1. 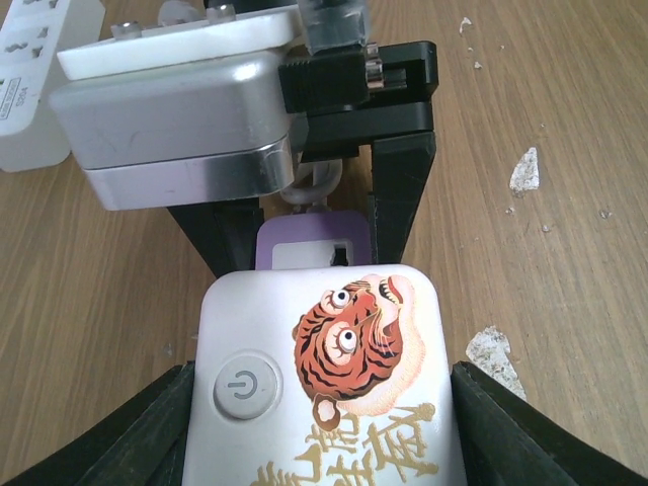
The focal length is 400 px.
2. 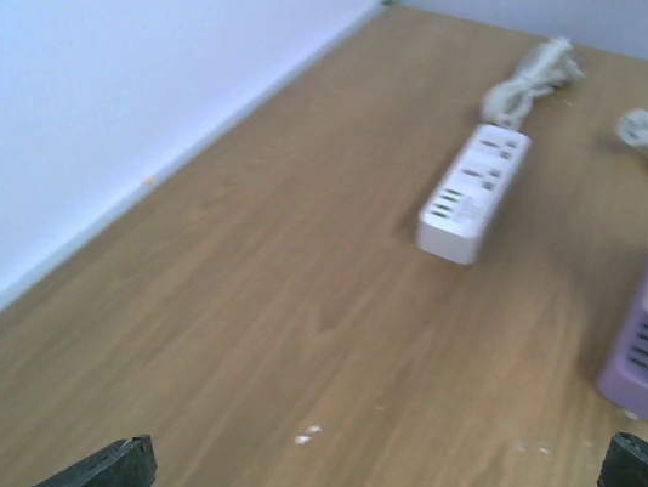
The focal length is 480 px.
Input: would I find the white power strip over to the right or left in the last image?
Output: right
